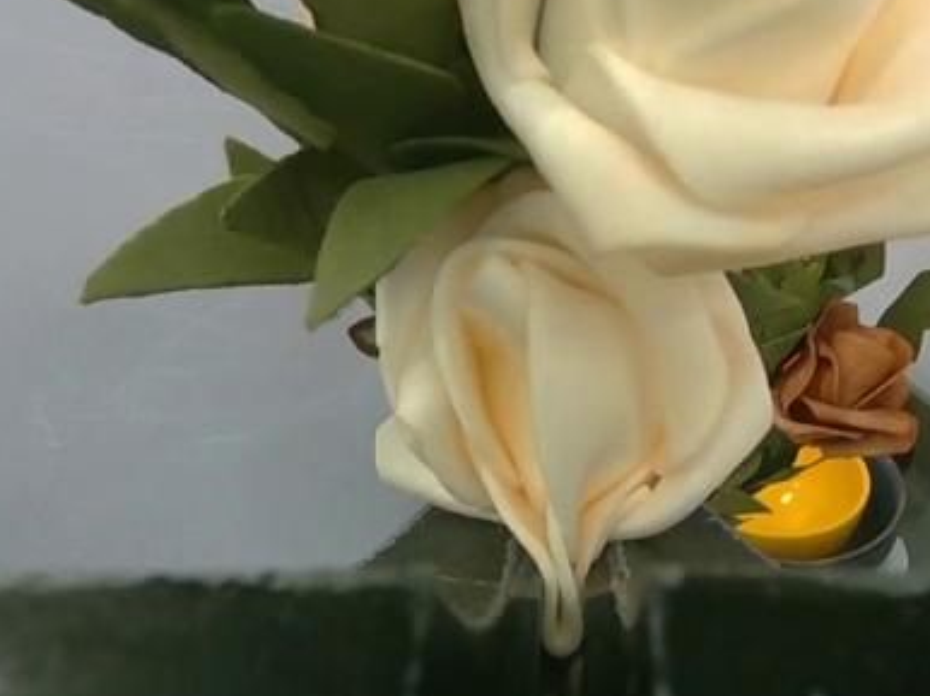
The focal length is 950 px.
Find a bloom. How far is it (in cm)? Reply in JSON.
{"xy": [579, 391], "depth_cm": 9.0}
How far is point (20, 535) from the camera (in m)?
0.511
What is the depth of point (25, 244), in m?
0.469
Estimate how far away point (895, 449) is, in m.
0.280
